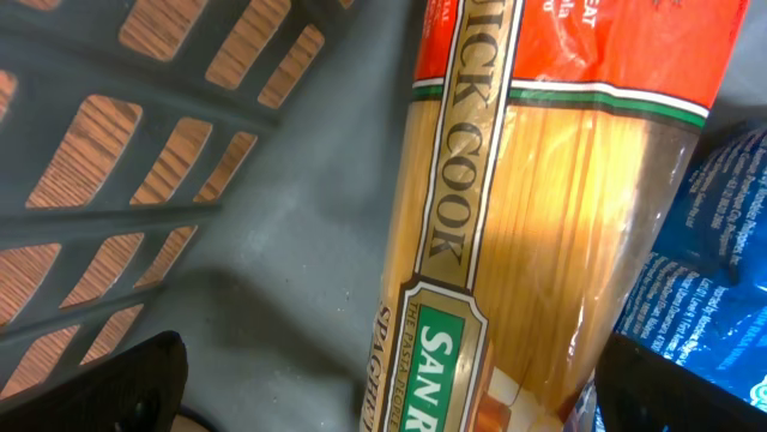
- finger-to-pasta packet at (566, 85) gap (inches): 3
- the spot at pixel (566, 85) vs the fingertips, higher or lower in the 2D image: higher
